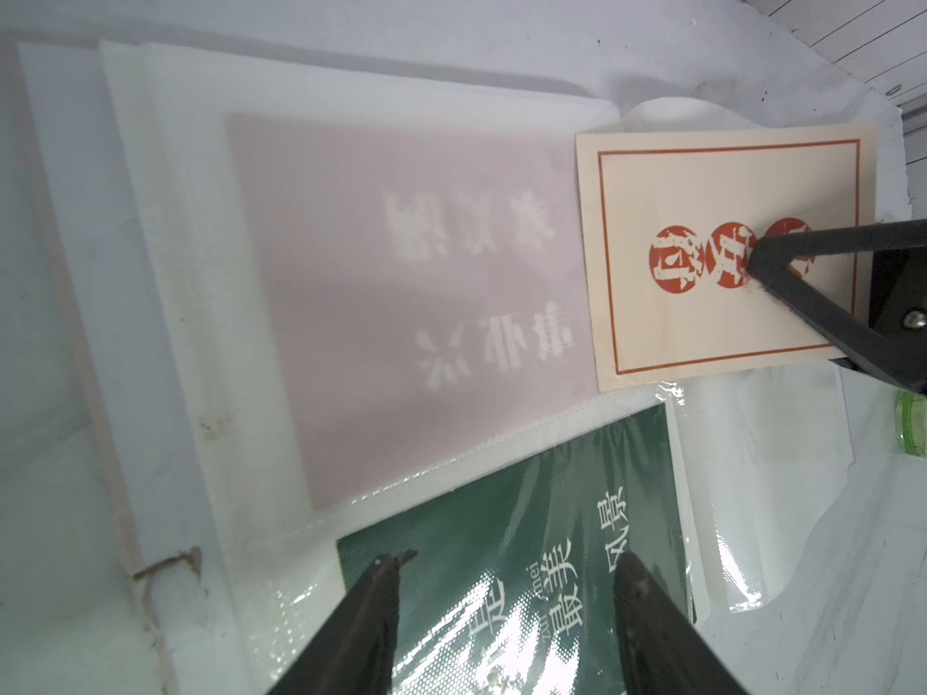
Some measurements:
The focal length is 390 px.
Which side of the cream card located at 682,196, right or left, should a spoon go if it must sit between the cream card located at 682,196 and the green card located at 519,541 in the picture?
Left
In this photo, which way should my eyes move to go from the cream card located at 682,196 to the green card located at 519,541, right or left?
Left
